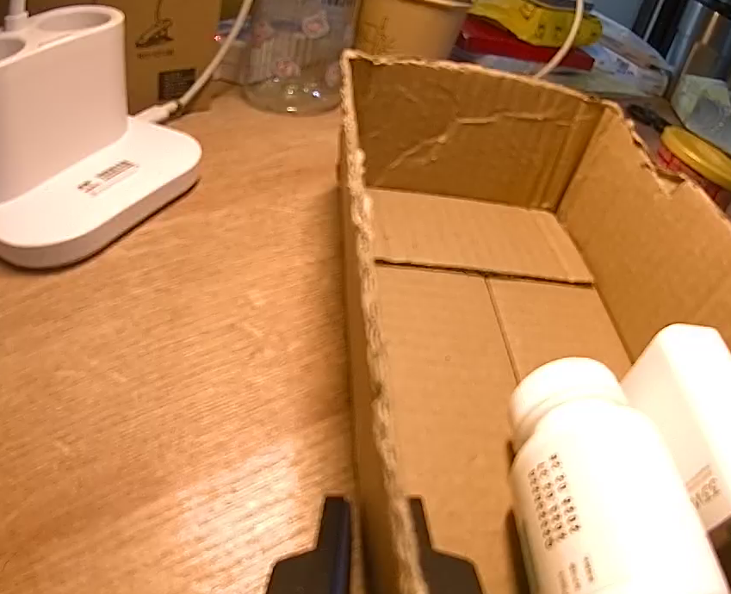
Operator: Given point [700, 85] and point [553, 160], return the one farther from the camera.
Robot: point [700, 85]
Operator: Is a white pill bottle in the frame?
Robot: yes
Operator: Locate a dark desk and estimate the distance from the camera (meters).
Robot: not visible
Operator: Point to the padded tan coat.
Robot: can't see any padded tan coat
Operator: Tell me which of point [220, 182] and the open cardboard box at [671, 257] sits nearer to the lens.
Robot: the open cardboard box at [671, 257]
